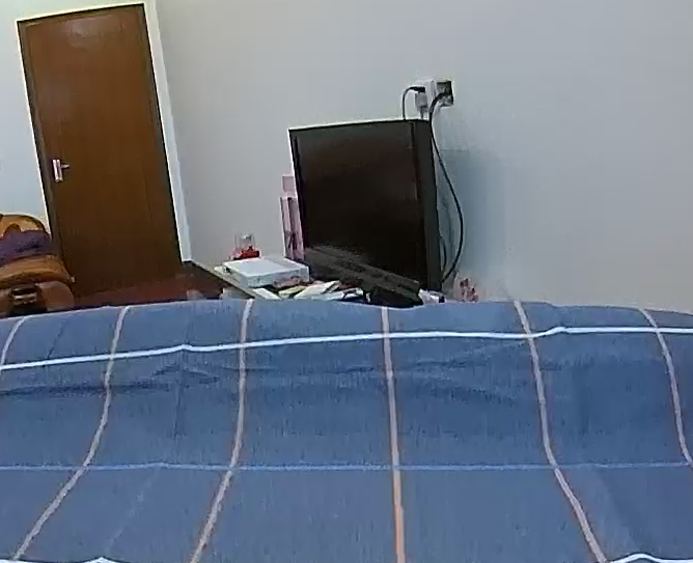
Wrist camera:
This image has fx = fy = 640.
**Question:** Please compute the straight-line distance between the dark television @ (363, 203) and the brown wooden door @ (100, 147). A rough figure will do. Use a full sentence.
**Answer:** The real-world distance between the dark television @ (363, 203) and the brown wooden door @ (100, 147) is approximately 10 ft.

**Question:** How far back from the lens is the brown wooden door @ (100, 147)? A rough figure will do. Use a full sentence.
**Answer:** The brown wooden door @ (100, 147) appears at a camera distance of 13 ft.

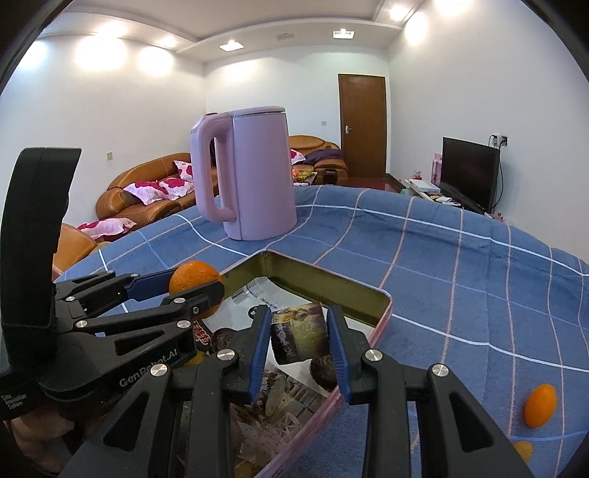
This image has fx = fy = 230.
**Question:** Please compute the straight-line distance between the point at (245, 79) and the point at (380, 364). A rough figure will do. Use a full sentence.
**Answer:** The real-world distance between the point at (245, 79) and the point at (380, 364) is approximately 15 ft.

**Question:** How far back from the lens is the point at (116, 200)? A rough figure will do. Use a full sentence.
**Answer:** The point at (116, 200) appears at a camera distance of 6 ft.

